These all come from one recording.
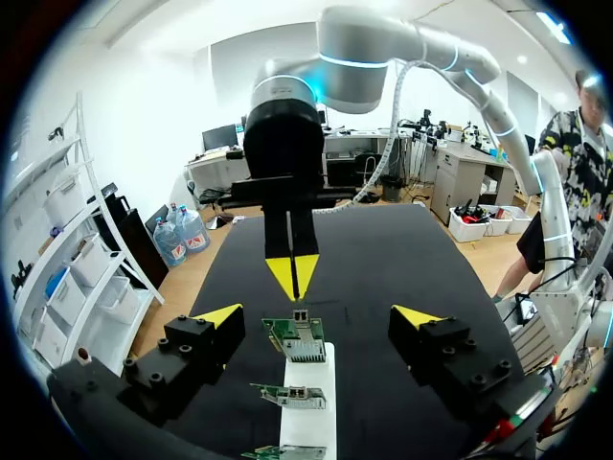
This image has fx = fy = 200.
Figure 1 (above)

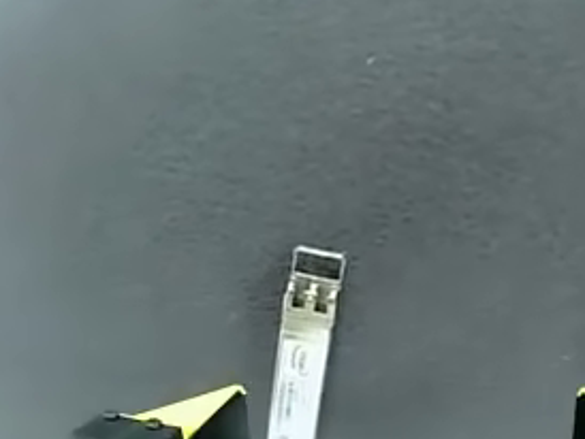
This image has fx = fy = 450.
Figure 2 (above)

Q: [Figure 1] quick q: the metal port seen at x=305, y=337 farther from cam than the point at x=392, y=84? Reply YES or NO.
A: NO
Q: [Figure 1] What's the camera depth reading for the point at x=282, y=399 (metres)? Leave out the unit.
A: 0.15
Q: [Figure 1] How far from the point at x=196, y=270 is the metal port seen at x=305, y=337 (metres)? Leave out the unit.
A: 1.75
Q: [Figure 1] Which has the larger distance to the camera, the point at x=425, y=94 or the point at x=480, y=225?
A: point at x=425, y=94
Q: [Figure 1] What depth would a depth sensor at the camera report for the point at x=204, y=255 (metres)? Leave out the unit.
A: 1.78
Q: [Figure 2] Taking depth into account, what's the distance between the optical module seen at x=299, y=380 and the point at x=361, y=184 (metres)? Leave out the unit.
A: 0.06
